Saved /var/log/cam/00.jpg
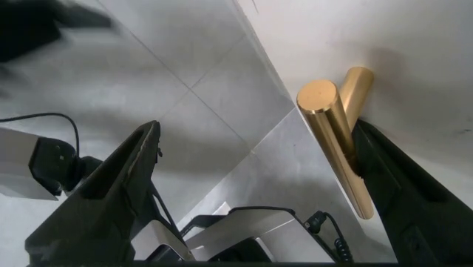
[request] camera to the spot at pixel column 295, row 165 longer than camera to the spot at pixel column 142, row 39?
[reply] yes
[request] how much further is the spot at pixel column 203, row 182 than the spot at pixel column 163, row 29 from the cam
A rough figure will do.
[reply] 346 millimeters
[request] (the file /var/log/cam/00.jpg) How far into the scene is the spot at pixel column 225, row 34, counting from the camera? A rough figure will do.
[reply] 596 millimeters
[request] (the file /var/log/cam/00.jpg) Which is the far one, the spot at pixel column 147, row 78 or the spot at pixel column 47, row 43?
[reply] the spot at pixel column 147, row 78
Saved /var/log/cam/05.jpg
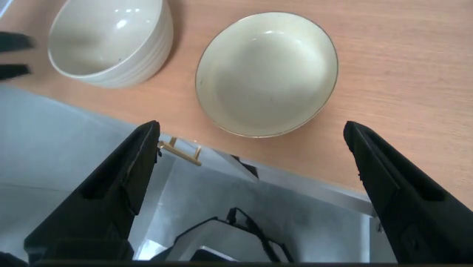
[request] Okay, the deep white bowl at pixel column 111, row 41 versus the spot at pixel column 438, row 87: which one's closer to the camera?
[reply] the spot at pixel column 438, row 87
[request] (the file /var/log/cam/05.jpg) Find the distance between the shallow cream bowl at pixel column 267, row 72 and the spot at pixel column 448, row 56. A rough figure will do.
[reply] 175 millimeters
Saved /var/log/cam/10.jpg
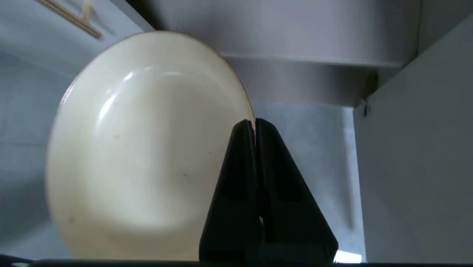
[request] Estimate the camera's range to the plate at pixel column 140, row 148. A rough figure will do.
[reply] 186 millimeters
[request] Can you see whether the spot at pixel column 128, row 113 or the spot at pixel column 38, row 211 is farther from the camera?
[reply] the spot at pixel column 38, row 211
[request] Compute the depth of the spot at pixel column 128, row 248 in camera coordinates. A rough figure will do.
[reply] 164 millimeters
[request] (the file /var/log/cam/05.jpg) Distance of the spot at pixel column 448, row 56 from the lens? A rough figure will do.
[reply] 233 millimeters
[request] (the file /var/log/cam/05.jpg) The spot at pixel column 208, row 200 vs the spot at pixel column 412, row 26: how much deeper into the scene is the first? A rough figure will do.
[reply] 749 millimeters
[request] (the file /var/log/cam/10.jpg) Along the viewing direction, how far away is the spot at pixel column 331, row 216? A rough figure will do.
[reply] 750 millimeters
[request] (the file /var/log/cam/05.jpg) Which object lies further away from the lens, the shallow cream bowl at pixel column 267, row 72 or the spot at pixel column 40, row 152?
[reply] the spot at pixel column 40, row 152
